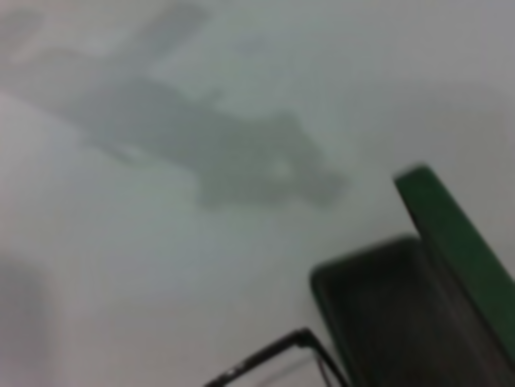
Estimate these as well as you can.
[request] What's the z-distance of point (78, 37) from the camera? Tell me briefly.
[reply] Point (78, 37) sits about 41.6 cm away.
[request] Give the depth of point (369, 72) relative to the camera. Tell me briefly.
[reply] That's 38.8 cm.
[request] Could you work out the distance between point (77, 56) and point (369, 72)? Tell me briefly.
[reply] My estimate is 20.2 cm.
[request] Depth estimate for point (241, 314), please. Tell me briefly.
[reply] The depth is 31.7 cm.
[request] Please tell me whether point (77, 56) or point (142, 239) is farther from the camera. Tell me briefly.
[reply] Probably point (77, 56).
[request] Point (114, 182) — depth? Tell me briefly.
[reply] Roughly 35.8 cm.
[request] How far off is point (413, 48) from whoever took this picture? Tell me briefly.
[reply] Estimated at 39.7 cm.
